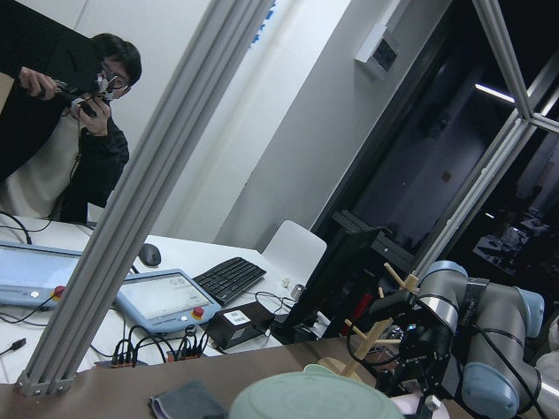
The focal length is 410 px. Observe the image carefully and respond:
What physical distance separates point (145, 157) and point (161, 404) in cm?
41.7

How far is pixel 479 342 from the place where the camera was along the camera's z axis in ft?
2.190

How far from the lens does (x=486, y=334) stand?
67.4 centimetres

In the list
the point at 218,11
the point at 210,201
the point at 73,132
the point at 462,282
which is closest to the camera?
the point at 218,11

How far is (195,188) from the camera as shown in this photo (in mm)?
2726

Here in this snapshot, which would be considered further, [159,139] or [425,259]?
[425,259]

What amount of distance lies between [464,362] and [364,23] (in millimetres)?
2239

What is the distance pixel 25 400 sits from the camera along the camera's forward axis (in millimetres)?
560

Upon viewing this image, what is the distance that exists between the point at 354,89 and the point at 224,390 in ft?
7.588

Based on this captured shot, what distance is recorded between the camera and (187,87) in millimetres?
492

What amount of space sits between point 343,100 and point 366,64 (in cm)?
26.7

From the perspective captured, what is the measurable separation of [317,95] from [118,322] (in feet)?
6.301

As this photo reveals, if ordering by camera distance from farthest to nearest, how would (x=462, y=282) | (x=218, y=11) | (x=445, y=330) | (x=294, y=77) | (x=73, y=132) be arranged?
(x=294, y=77) > (x=73, y=132) > (x=462, y=282) > (x=445, y=330) > (x=218, y=11)

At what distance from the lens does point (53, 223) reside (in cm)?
123.3

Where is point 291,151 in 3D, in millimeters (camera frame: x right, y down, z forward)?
(77, -372, 2634)

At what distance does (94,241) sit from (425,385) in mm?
488

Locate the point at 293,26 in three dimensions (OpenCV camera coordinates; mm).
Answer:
(81, -1088, 2434)

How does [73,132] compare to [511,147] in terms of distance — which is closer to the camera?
[73,132]

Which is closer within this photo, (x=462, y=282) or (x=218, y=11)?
(x=218, y=11)

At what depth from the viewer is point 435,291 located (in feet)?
2.426

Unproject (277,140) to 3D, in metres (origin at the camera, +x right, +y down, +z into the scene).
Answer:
(-0.013, -0.421, 2.488)

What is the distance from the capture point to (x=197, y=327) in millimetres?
1123

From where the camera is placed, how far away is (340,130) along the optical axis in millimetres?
2857
